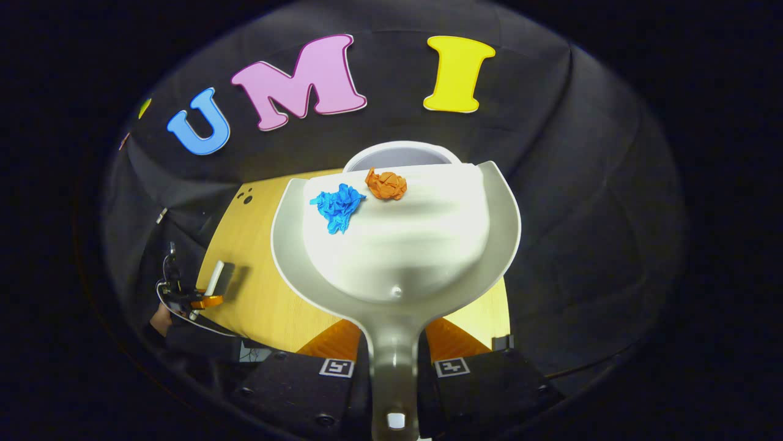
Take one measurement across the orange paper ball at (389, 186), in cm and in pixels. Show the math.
Real size ≈ 3.9 cm
Edge pixels: (365, 181), (406, 190)
Size in the image = √((406 − 365)² + (190 − 181)²) = 42 px
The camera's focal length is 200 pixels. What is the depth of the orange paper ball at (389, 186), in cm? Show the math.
Depth = focal length × real size ÷ size in the image = 200 × 3.9 ÷ 42 = 18.6 cm
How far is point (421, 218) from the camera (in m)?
0.170
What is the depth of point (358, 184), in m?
0.184
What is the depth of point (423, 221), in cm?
16.9
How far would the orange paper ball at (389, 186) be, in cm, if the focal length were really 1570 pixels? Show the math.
Depth = focal length × real size ÷ size in the image = 1570 × 3.9 ÷ 42 = 145.8 cm
